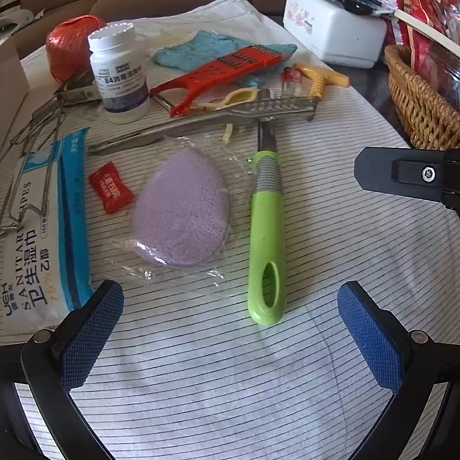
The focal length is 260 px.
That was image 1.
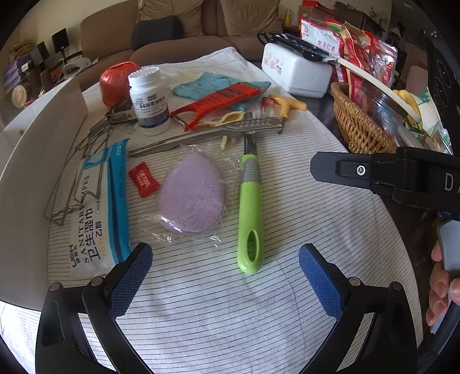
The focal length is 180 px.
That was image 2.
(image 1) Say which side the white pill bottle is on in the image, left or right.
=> left
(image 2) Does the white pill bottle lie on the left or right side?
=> left
